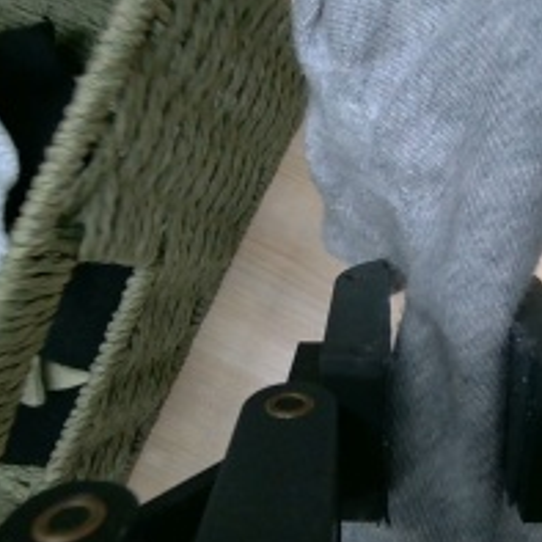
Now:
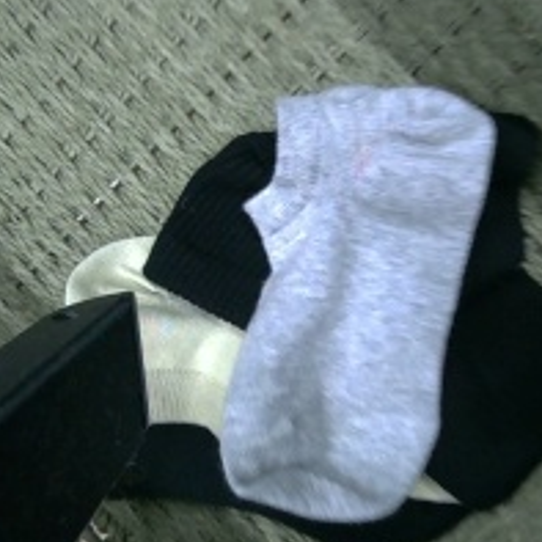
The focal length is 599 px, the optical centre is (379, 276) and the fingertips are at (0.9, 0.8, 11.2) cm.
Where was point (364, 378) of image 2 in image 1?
out of view
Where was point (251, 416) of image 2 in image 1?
out of view
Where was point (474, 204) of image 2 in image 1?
out of view
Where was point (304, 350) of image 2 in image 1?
out of view
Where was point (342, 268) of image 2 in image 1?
out of view
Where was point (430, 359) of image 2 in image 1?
[0, 252]
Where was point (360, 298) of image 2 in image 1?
out of view
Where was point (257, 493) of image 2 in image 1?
out of view
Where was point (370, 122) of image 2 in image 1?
out of view
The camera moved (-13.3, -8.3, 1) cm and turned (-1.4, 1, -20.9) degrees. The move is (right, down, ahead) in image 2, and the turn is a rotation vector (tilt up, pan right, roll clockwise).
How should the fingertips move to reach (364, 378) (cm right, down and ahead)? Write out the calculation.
Same point in image 1: out of view, so can't triangulate
Estimated depth ~ 18.7 cm
Right of the camera = (x - centre x) * depth / focal length = (364 - 379) * 18.7 / 599 = -0.5 cm
Down from the camera = (y - centre y) * depth / focal length = (378 - 276) * 18.7 / 599 = 3.2 cm
Offset = (right, down, depth) - fingertips = (-0.5, 3.2, 18.7) - (0.9, 0.8, 11.2) = (-1.4, 2.4, 7.5) cm
Between the fingers? no
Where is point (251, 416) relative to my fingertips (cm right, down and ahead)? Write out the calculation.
Same point in image 1: out of view, so can't triangulate
Estimated depth ~ 17.0 cm
Right of the camera = (x - centre x) * depth / focal length = (251 - 379) * 17.0 / 599 = -3.6 cm
Down from the camera = (y - centre y) * depth / focal length = (416 - 276) * 17.0 / 599 = 4.0 cm
Offset = (right, down, depth) - fingertips = (-3.6, 4.0, 17.0) - (0.9, 0.8, 11.2) = (-4.5, 3.2, 5.8) cm
Between the fingers? no
